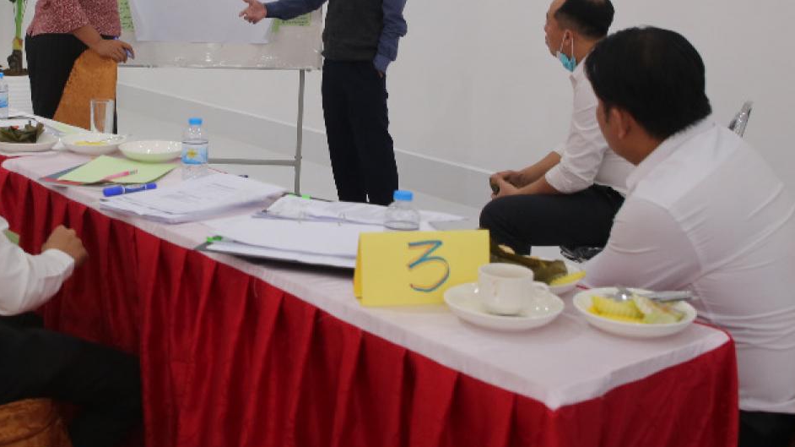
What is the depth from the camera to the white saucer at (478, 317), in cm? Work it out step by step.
Edge pixels: (446, 307), (564, 308)
True span across the line of sight ~ 19.1 cm
Apparent span = sqrt((564 - 446)**2 + (308 - 307)**2) = 118 px
Focal length ~ 940 px
Depth = focal length * true span / apparent span = 940 * 19.1 / 118 = 152.2 cm
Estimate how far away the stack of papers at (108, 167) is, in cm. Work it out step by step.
Edge pixels: (67, 170), (173, 168)
True span across the line of sight ~ 27.7 cm
Apparent span = sqrt((173 - 67)**2 + (170 - 168)**2) = 106 px
Depth = focal length * true span / apparent span = 940 * 27.7 / 106 = 245.6 cm
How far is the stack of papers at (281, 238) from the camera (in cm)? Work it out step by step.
Edge pixels: (205, 249), (380, 228)
True span across the line of sight ~ 35.1 cm
Apparent span = sqrt((380 - 205)**2 + (249 - 228)**2) = 176 px
Depth = focal length * true span / apparent span = 940 * 35.1 / 176 = 187.5 cm
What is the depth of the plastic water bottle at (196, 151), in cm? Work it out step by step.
Edge pixels: (195, 116), (194, 177)
True span across the line of sight ~ 15.9 cm
Apparent span = sqrt((195 - 194)**2 + (177 - 116)**2) = 61 px
Depth = focal length * true span / apparent span = 940 * 15.9 / 61 = 245.0 cm
